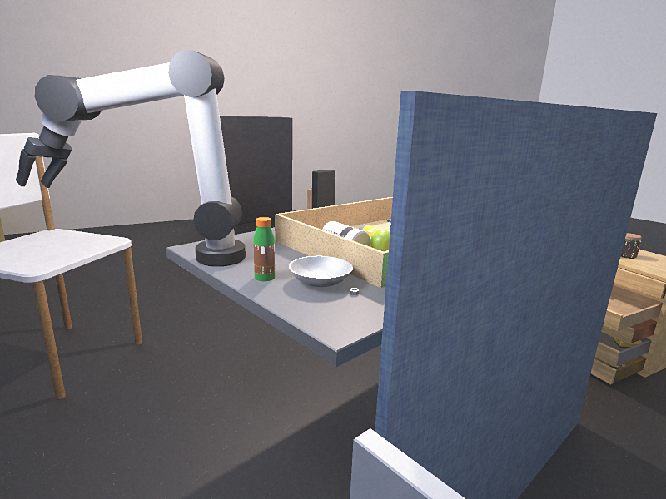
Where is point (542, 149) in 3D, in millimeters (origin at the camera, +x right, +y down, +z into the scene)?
(338, -162, 686)

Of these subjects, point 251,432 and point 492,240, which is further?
point 251,432

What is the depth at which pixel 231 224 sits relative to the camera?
0.93 meters

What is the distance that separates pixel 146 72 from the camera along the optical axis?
2.803ft

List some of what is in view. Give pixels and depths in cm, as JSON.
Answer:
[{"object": "bottle", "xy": [264, 250], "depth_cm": 86.5}, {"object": "bowl", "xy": [320, 270], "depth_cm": 93.3}]

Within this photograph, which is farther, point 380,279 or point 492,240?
point 380,279

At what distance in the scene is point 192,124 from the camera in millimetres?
888

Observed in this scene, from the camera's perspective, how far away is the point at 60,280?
72.14 inches

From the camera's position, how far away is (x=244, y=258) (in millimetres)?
1002

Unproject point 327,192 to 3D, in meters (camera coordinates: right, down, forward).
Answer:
(-0.033, -0.346, 2.576)

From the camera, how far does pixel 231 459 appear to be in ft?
4.03

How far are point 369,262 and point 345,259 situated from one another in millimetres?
76

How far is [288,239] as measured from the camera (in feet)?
3.63

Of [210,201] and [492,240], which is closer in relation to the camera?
[492,240]

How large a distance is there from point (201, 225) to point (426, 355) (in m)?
0.58

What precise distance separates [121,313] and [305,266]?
151.2 cm

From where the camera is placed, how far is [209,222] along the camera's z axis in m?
0.93

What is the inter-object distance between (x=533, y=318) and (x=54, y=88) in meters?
1.06
